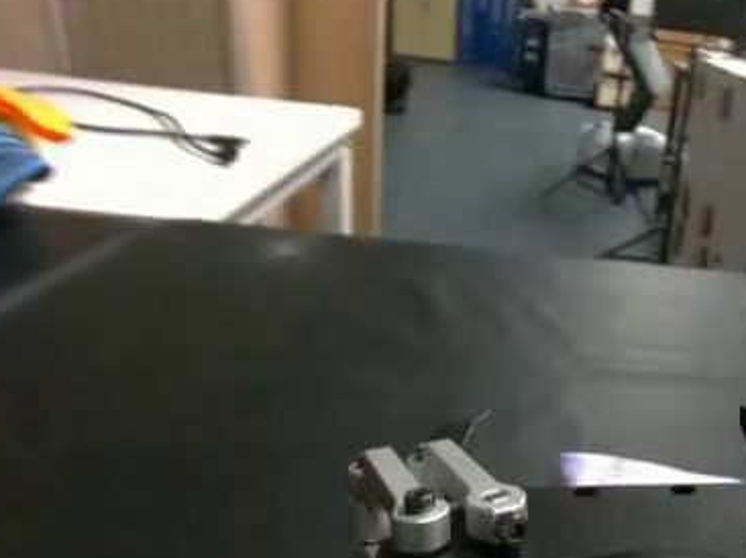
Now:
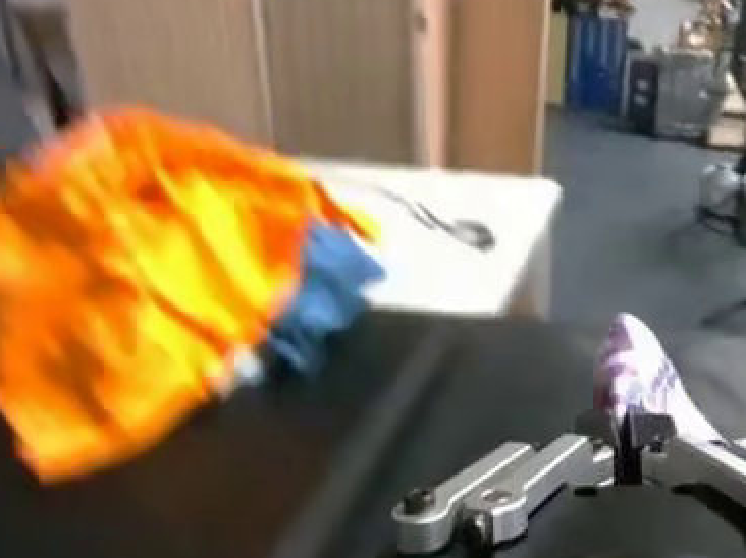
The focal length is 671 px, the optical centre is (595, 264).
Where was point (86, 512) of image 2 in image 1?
out of view
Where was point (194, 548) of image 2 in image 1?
out of view
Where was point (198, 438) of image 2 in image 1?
out of view
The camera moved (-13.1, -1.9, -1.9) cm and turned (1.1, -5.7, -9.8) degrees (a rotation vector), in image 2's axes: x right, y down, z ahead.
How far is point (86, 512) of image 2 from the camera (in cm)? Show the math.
In image 1: out of view, so can't triangulate
Estimated depth ≈ 24.9 cm
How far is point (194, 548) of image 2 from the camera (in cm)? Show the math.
In image 1: out of view, so can't triangulate
Estimated depth ≈ 24.7 cm
